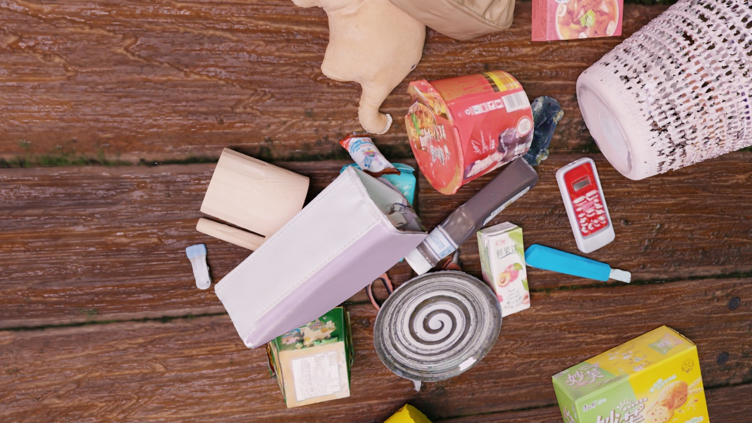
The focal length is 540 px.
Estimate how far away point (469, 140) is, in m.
0.585
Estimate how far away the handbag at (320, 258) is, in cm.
58.4
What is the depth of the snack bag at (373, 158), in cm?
63.9
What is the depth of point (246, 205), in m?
0.600
